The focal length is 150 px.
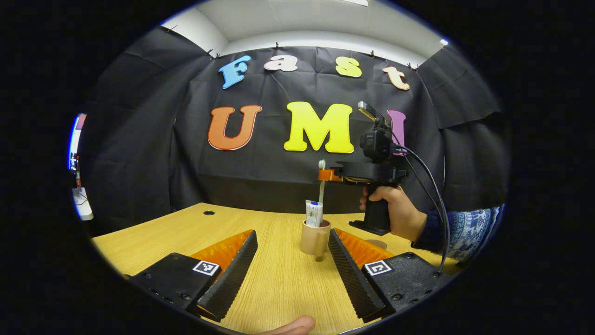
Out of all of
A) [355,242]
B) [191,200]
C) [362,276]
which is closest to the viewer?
[362,276]

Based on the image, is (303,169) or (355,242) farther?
(303,169)

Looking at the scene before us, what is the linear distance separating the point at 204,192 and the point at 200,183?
0.059 m

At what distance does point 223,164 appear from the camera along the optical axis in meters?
0.671

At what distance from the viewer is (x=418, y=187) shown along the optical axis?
2.035 feet

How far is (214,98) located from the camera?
0.690 metres

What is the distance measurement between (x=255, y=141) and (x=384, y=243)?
28.26 inches

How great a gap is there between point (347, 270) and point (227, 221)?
511mm

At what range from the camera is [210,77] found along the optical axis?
0.671m

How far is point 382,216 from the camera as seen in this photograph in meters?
0.195

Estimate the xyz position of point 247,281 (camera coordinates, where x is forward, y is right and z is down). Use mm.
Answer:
(195, -89, 232)

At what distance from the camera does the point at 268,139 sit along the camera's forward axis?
2.276ft

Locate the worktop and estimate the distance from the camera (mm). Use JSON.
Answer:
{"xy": [279, 279], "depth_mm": 216}

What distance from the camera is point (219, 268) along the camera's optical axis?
0.215 feet

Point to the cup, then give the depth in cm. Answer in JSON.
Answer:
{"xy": [314, 238], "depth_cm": 31.2}

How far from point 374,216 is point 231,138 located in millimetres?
712

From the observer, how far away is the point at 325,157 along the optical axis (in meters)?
0.680

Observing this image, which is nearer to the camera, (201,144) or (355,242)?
(355,242)

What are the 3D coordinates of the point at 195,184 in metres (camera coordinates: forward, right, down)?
(0.659, -0.530, 0.072)
